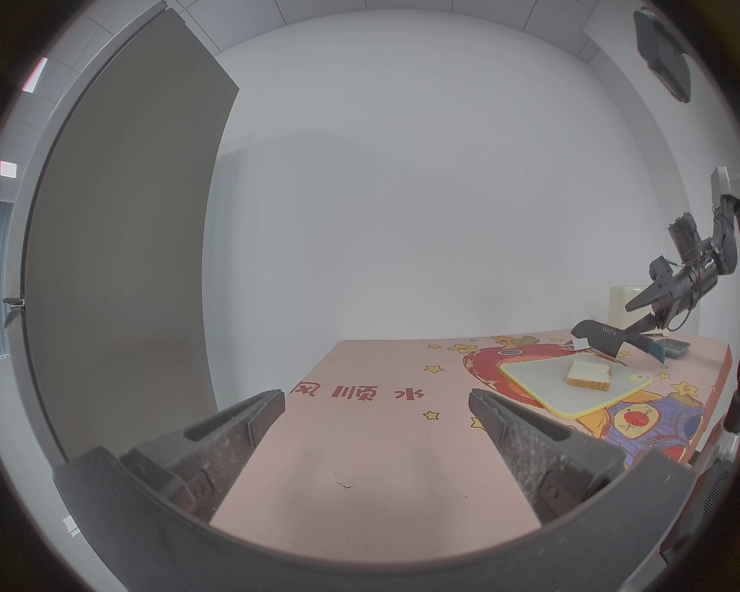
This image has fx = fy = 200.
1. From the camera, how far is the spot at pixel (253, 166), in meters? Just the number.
0.632
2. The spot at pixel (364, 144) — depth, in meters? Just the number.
0.600
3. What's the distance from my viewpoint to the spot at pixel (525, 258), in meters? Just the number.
0.570
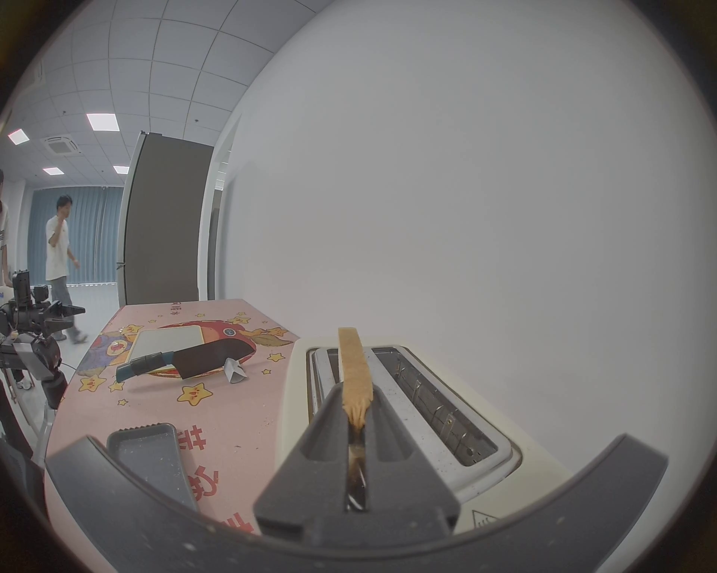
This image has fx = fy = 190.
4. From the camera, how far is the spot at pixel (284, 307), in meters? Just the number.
0.609
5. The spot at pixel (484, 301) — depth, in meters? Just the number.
0.250
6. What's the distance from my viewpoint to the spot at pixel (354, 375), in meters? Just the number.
0.085
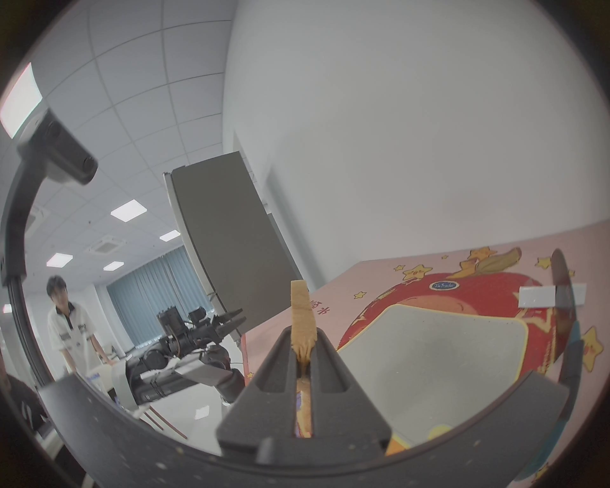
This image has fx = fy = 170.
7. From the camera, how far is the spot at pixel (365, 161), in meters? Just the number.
0.500
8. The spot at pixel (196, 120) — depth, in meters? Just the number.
1.536
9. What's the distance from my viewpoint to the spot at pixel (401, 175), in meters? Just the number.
0.419
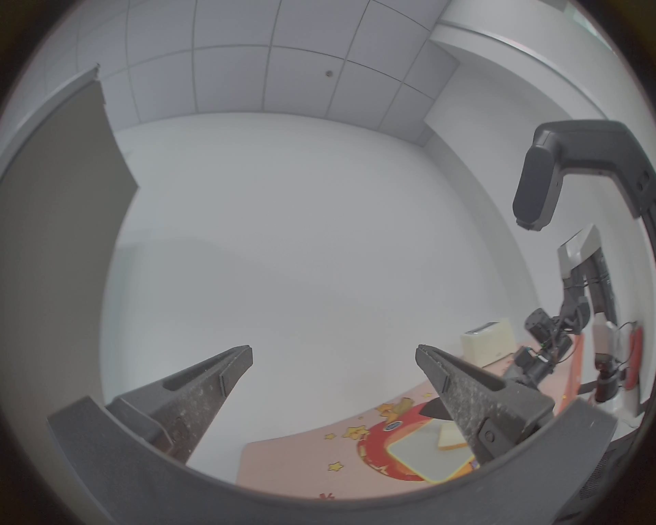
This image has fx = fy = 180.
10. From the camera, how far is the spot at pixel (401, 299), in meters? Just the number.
0.621
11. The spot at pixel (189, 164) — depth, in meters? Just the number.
0.535
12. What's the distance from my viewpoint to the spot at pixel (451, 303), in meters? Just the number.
0.687
